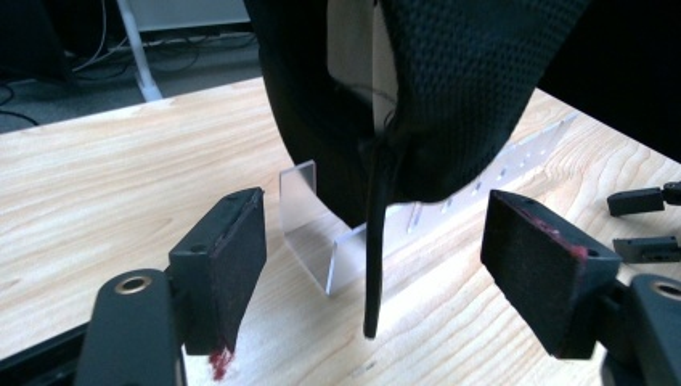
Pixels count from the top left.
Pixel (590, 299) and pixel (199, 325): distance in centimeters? 8 cm.
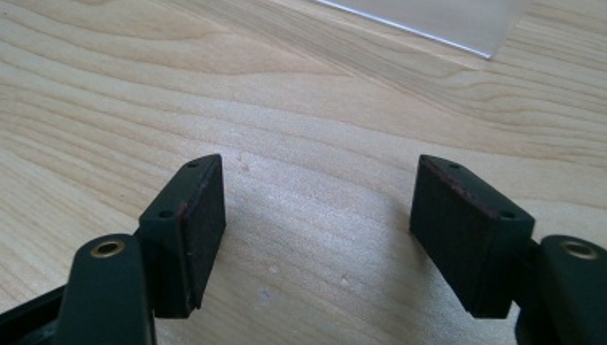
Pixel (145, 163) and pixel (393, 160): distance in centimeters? 9 cm.
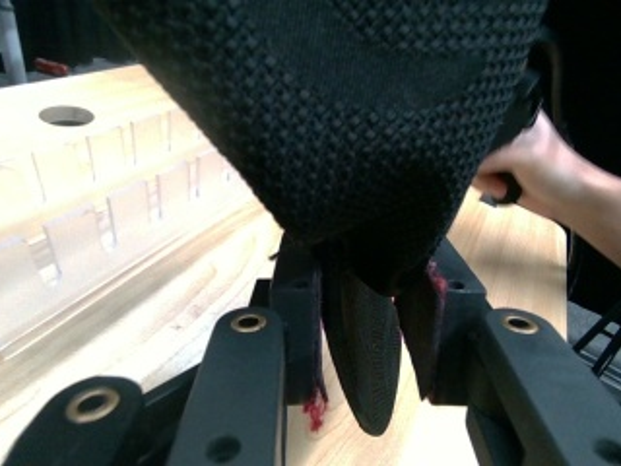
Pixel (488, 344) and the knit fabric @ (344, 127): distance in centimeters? 4 cm.
